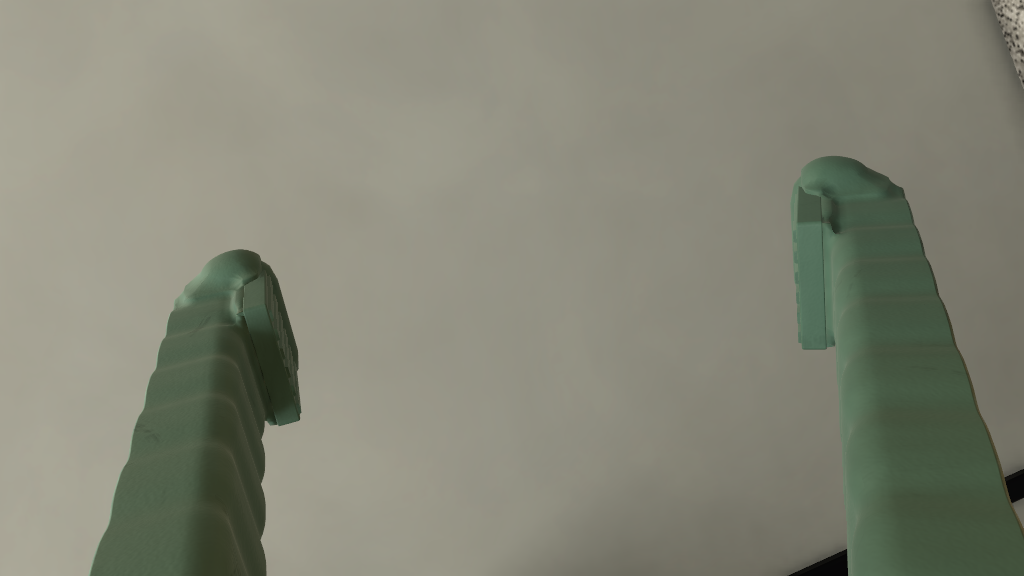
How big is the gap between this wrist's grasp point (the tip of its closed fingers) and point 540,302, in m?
0.781

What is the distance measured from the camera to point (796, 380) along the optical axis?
3.435 ft

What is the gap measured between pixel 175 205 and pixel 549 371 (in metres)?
0.489

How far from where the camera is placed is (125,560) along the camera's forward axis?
0.111m

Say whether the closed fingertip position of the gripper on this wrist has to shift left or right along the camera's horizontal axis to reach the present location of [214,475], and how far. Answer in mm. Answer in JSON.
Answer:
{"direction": "left", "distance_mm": 54}

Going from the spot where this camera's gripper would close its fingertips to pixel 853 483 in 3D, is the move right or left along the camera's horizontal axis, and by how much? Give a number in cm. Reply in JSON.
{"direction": "right", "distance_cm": 3.8}

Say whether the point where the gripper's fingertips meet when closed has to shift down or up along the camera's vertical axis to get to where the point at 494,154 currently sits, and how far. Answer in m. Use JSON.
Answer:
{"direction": "up", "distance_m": 0.159}

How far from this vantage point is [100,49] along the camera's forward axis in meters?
0.961

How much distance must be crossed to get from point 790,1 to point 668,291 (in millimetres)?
402

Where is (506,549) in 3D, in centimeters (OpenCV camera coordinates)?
(-0.7, 32.2, 101.0)

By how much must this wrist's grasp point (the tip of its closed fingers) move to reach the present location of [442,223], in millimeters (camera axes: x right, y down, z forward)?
(-91, -74, 768)

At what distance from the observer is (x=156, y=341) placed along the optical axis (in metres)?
0.968

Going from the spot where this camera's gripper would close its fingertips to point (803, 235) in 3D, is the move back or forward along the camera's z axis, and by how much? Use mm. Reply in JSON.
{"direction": "back", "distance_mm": 47}

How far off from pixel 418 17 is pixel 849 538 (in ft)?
3.190

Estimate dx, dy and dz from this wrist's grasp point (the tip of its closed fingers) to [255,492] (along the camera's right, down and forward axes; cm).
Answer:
(-5.5, 4.3, -7.9)

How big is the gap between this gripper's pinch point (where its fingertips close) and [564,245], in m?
0.787

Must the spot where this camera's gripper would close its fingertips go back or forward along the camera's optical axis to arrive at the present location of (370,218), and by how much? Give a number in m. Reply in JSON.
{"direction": "forward", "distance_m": 0.759}

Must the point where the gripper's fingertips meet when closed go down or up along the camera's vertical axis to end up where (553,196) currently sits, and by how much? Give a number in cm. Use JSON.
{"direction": "up", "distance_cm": 10.8}

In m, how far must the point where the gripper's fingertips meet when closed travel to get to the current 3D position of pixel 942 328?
0.119

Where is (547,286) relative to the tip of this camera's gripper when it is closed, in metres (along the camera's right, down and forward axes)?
(0.038, 0.003, 0.781)
